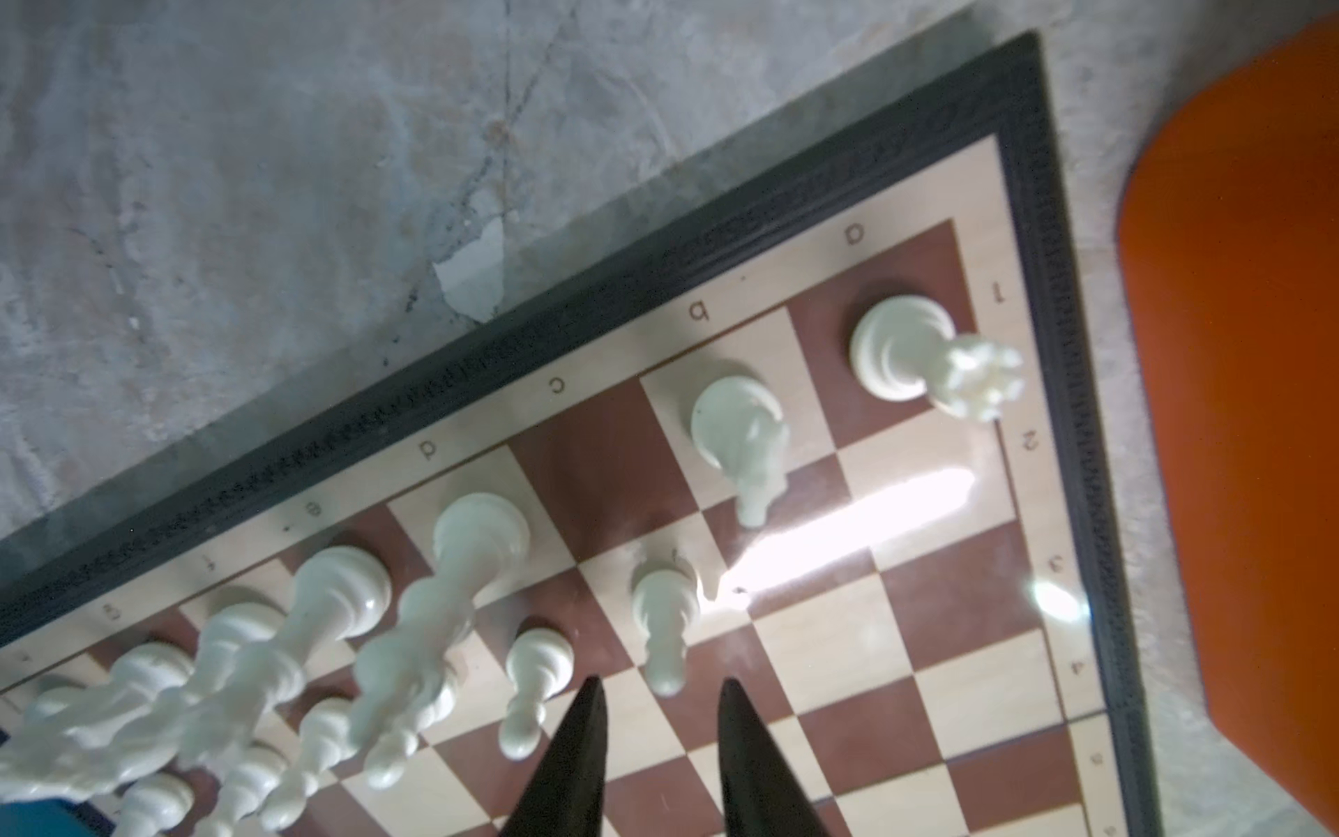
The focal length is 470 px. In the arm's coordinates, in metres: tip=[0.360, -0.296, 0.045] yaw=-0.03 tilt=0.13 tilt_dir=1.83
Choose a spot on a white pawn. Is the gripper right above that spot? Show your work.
White pawn: pixel (663, 623)
Spot straight below the gripper: (659, 629)
Gap right in the image ≈ 0.001 m
Gap up in the image ≈ 0.010 m
Image right, in the arm's axes = (cos(yaw), sin(yaw)) = (cos(-0.03), sin(-0.03)) = (1.000, -0.030)
Image up, in the arm's axes = (-sin(yaw), cos(yaw)) = (0.030, 1.000)
Move = gap right × image right + gap up × image up = 0.001 × (1.000, -0.030) + 0.010 × (0.030, 1.000) = (0.001, 0.010) m
New position = tip + move = (0.360, -0.296) + (0.001, 0.010) = (0.361, -0.286) m
Distance to move = √(0.001² + 0.010²) = 0.010 m
Lined up (within 0.02 m)? 0.010 < 0.02, so yes
